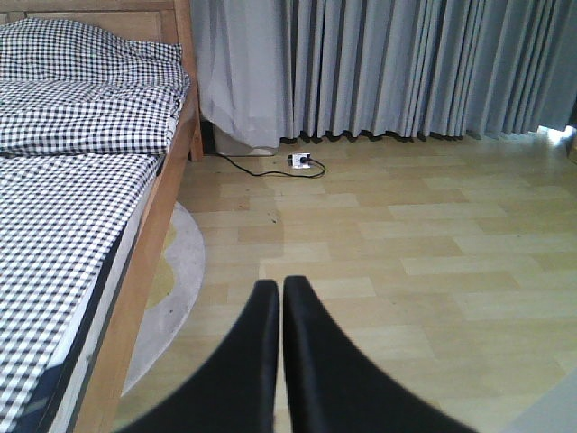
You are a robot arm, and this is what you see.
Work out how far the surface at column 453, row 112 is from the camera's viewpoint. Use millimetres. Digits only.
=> 2525
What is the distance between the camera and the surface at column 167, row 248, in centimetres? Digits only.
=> 166.8
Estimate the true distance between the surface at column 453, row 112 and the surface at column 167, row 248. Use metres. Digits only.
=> 1.769
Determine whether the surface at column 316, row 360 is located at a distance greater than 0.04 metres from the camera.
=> yes
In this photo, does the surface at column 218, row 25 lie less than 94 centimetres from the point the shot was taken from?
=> no
